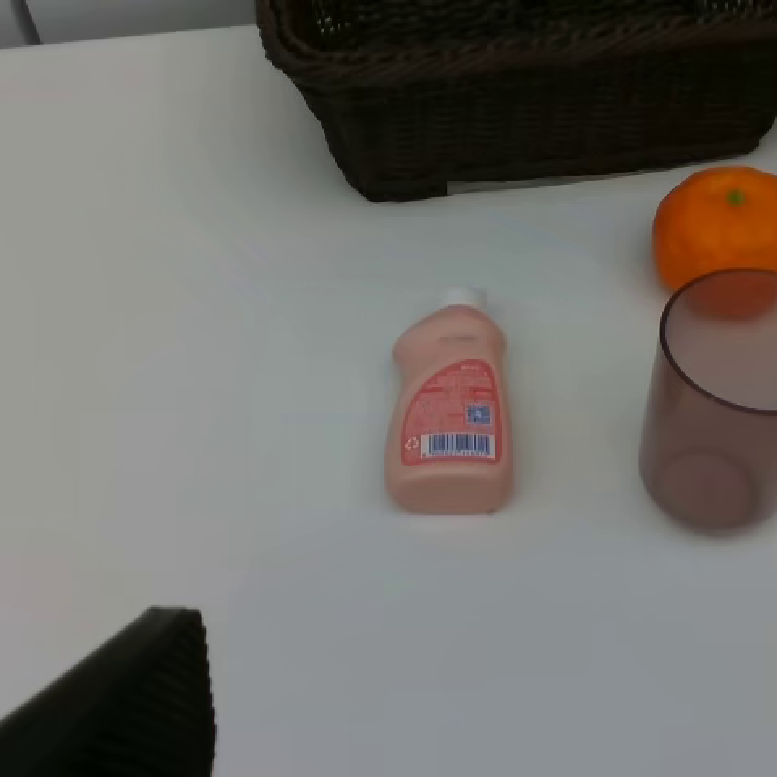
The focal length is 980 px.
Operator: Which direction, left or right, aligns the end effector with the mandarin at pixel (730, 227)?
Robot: right
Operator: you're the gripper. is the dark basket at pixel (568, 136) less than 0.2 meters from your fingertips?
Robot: No
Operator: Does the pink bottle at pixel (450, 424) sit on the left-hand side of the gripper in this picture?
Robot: Yes
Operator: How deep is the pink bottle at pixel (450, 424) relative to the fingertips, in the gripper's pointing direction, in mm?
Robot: 270
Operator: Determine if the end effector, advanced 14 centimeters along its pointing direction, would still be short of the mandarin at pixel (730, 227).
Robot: Yes
